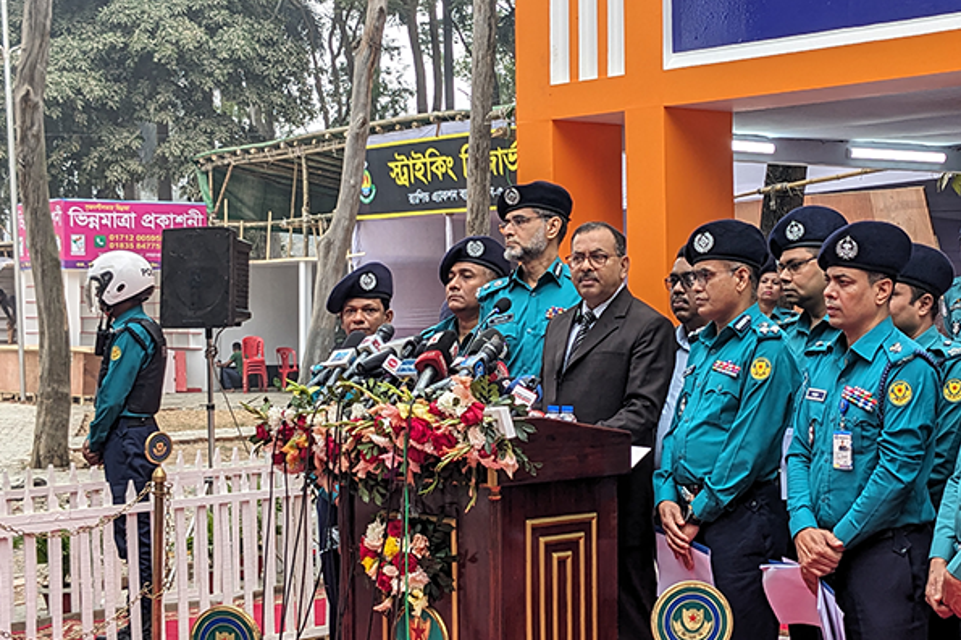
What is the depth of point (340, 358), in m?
4.141
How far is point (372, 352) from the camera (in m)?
4.078
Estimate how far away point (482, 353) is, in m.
3.945
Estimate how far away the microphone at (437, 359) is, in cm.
393.2
